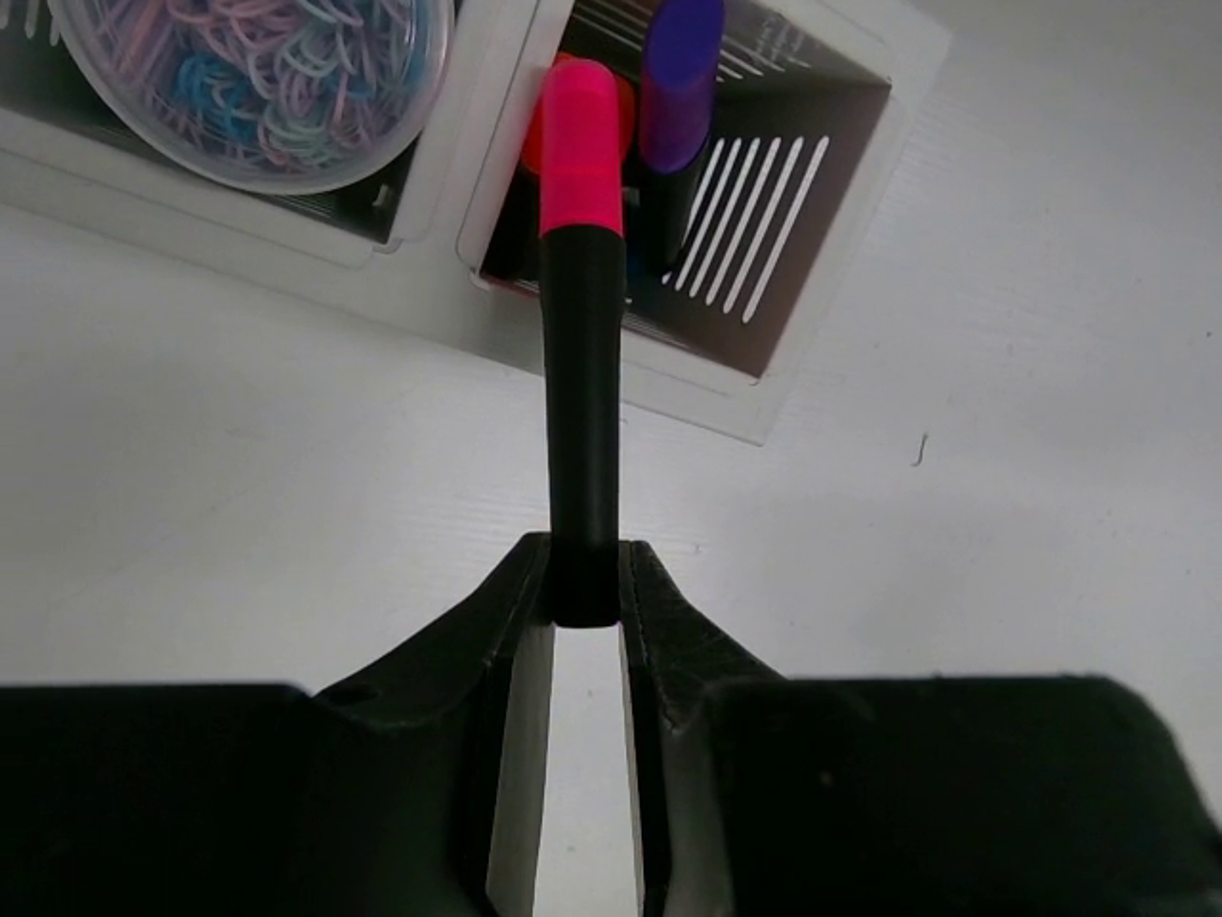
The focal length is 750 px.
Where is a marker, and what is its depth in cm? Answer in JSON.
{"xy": [583, 281], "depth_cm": 13.6}
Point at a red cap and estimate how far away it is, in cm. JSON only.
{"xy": [579, 180], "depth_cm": 13.7}
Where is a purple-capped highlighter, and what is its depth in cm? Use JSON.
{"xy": [680, 56], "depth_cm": 15.1}
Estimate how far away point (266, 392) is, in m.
0.280
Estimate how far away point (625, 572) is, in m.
0.119
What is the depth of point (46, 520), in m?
0.275
